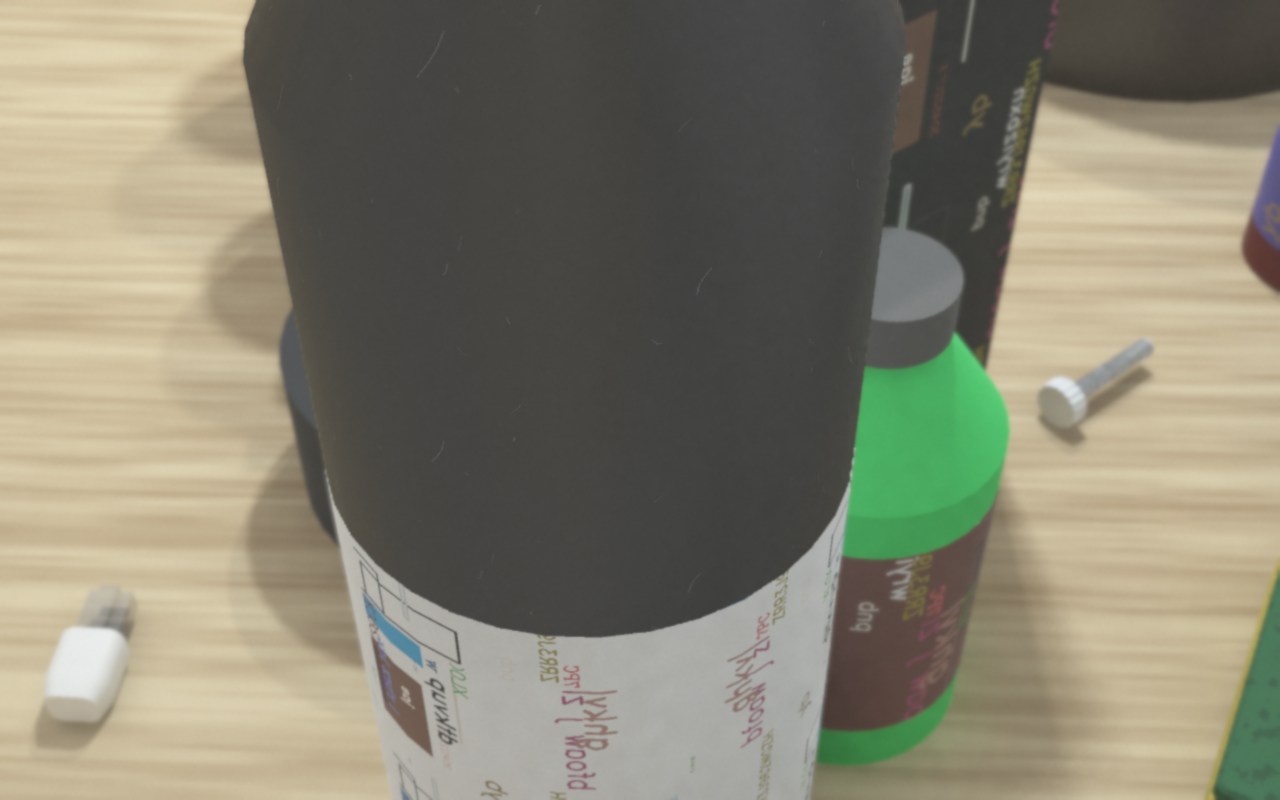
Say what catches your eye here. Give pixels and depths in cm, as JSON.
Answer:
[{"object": "bolt", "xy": [1072, 396], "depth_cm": 48.0}]

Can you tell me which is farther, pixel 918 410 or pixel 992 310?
pixel 992 310

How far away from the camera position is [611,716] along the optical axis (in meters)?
0.256

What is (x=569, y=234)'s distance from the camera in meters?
0.188

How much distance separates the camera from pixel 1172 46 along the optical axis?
593 millimetres

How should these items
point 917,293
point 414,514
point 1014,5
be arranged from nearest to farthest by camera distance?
point 414,514 < point 917,293 < point 1014,5

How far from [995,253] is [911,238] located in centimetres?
11.5

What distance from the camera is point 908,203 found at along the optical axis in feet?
1.333

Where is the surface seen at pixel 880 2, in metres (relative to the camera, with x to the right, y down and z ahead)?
(0.031, -0.051, 0.207)

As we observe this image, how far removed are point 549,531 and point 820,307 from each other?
0.048 m

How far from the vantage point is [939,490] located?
341 mm

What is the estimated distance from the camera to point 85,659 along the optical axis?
41.3 cm

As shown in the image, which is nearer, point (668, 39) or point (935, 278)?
point (668, 39)

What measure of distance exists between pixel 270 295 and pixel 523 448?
33.9 cm

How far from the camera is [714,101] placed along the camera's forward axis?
0.612 feet

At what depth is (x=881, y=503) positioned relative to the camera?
0.340 m

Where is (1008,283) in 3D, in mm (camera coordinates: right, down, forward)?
(121, -38, 537)

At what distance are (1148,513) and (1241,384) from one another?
0.218 ft
